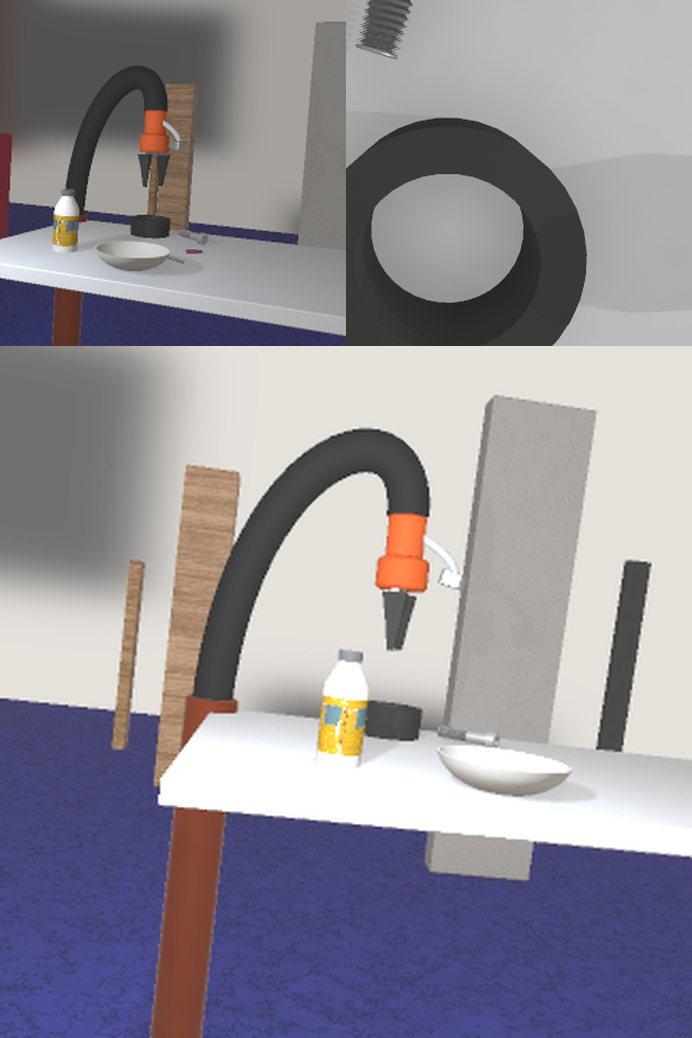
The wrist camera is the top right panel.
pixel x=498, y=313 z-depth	23.5 cm
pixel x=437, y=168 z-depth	20.0 cm
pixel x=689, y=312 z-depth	28.0 cm
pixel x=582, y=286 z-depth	21.7 cm
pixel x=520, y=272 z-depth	24.6 cm
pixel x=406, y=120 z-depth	24.2 cm
